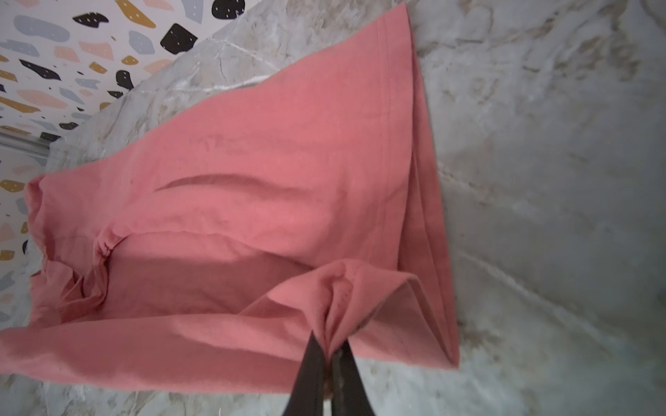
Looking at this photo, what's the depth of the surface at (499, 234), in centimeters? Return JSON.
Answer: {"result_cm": 12.7}
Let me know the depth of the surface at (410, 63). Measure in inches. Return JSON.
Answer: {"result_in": 6.4}
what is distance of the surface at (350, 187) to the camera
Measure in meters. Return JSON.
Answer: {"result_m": 0.167}
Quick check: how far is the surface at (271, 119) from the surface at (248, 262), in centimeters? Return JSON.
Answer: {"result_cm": 12.2}
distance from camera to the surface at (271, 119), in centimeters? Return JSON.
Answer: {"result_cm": 21.7}
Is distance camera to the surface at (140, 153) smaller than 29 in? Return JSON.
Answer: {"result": true}
